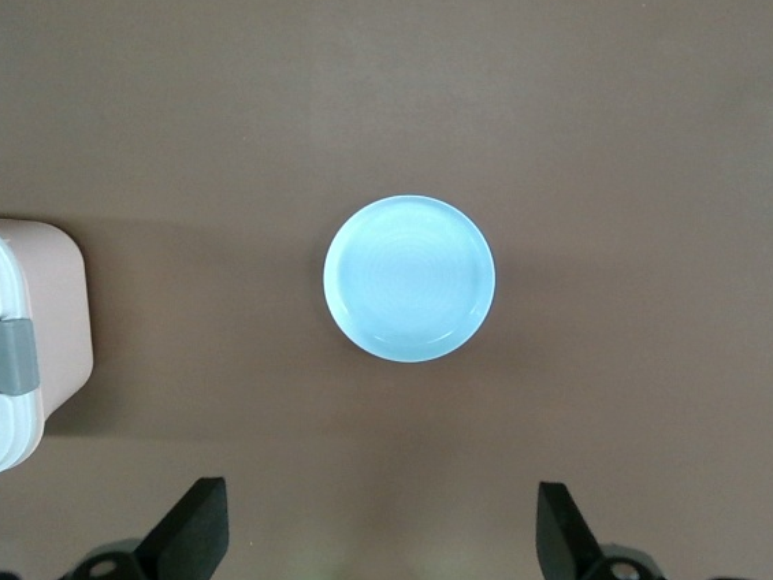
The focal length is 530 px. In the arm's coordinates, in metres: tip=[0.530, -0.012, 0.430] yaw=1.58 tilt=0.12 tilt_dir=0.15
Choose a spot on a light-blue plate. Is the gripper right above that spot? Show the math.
Light-blue plate: at (408, 264)
Going straight down, the gripper lands at: (401, 266)
Error right in the picture ≈ 0.007 m
Error up in the picture ≈ 0.002 m
Picture right, in the arm's axes = (cos(yaw), sin(yaw)) = (cos(1.58), sin(1.58)) = (-0.009, 1.000)
Picture up, in the arm's axes = (-sin(yaw), cos(yaw)) = (-1.000, -0.009)
Move = error right × picture right + error up × picture up = 0.007 × (-0.009, 1.000) + 0.002 × (-1.000, -0.009) = (-0.002, 0.007) m
New position = tip + move = (0.530, -0.012) + (-0.002, 0.007) = (0.528, -0.005) m
Length of the move = √((-0.002)² + 0.007²) = 0.007 m
Lined up (within 0.02 m)? 0.007 < 0.02, so yes
